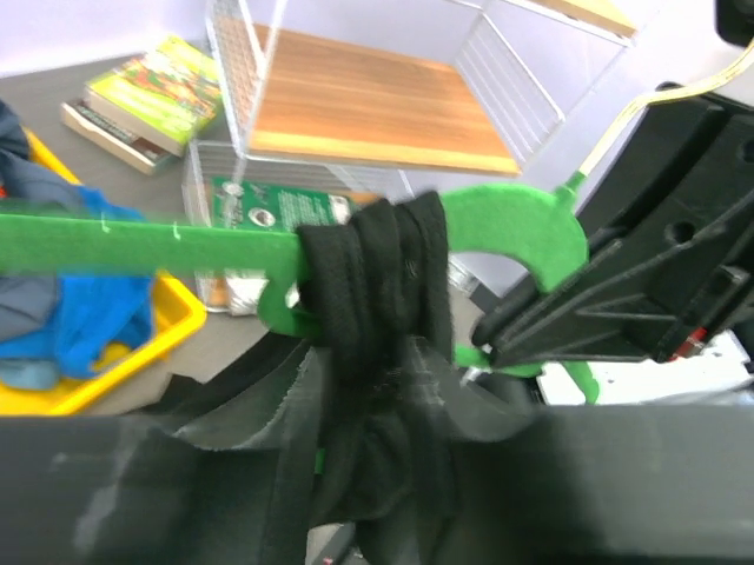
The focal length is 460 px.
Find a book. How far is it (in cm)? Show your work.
Location: (160, 94)
Edge pixels: (121, 65), (211, 121)
Span in pixels = √((211 - 121)² + (121 - 65)²) = 106 px
True span ≈ 14.2 cm
Depth = focal length × true span / span in pixels = 460 × 14.2 / 106 = 61.6 cm
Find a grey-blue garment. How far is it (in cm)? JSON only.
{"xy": [27, 294], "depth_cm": 38.3}
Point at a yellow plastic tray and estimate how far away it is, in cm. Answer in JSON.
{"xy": [179, 312], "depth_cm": 47.9}
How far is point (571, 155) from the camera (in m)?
0.62
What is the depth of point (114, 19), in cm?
68.6
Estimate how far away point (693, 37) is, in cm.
49.9
